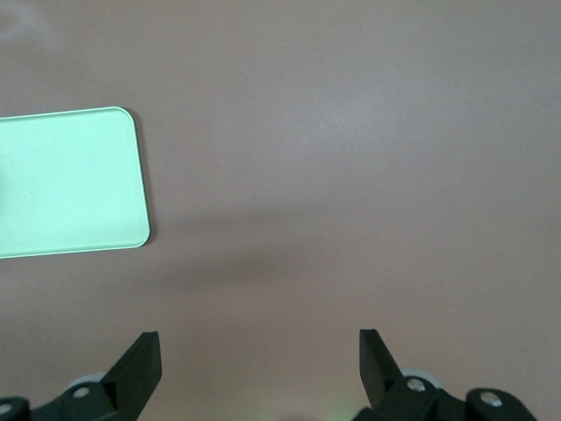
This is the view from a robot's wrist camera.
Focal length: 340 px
Input: Check whether the distance from the camera to point 202,218 is below 400 millimeters. (Y/N)
Output: N
Input: How far off is point 174,305 from whoever took this picture in millimetres? Digits only.
Output: 682
Input: the depth at point 43,64 in millimetres? Digits only.
Output: 616
Input: What depth would a depth sensor at the camera report for point 449,225 in millimetres? Digits only.
Output: 636
